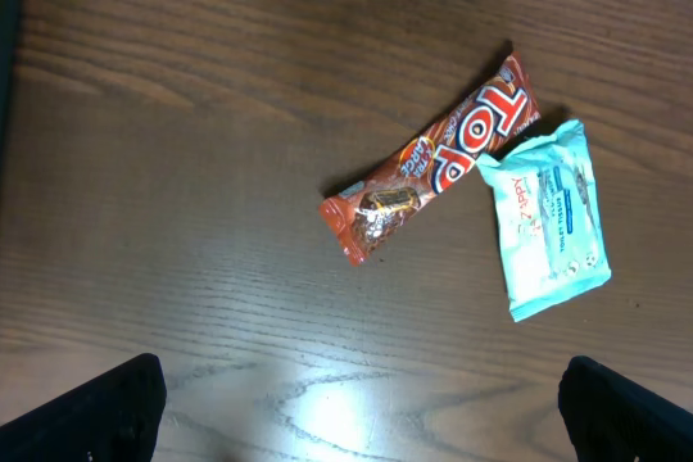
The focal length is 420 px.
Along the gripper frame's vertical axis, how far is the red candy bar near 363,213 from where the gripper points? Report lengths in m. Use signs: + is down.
+0.041
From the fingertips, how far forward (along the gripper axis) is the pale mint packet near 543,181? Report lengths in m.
0.195
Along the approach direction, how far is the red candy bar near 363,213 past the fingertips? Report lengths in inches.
7.4
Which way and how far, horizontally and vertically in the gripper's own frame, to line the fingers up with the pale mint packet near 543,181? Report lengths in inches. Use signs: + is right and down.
+4.9, +0.8
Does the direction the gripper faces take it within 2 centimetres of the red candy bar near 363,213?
nope
